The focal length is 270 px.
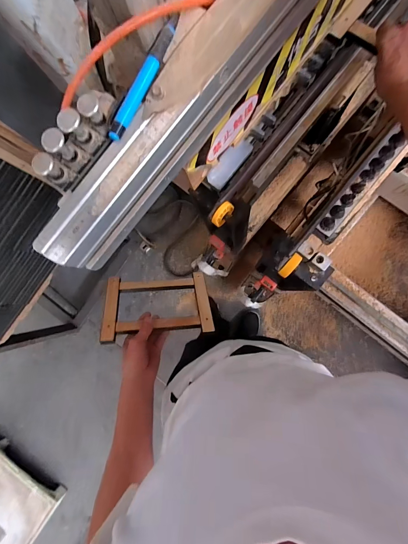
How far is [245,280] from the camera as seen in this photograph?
1243mm

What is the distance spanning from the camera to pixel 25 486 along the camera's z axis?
1.647 m

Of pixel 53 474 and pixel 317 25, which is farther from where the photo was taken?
pixel 53 474

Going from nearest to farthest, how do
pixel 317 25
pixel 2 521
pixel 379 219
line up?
1. pixel 317 25
2. pixel 379 219
3. pixel 2 521

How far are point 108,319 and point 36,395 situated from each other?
168.0cm

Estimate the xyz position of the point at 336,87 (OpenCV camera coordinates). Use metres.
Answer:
(0.314, -0.439, 0.642)

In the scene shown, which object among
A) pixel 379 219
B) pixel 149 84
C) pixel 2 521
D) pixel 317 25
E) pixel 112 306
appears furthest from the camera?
pixel 2 521

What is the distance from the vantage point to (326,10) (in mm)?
365

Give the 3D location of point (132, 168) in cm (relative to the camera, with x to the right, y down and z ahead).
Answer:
(-6.8, -9.8, 25.6)

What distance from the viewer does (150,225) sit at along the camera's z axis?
158.0 centimetres

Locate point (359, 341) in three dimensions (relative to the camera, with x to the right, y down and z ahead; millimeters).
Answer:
(834, 373, 1446)

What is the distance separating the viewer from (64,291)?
1.703 metres

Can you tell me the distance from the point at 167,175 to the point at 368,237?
1464mm

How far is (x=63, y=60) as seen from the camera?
706mm

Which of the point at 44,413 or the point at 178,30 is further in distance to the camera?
the point at 44,413

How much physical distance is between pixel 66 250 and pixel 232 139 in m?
0.275

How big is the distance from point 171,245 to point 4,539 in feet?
6.848

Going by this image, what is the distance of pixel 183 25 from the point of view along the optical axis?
0.246 metres

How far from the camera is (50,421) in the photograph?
178.9 centimetres

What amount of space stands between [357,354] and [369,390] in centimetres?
140.4

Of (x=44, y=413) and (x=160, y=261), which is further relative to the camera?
(x=44, y=413)

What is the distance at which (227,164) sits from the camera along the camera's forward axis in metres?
0.502

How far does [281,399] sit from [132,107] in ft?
1.020
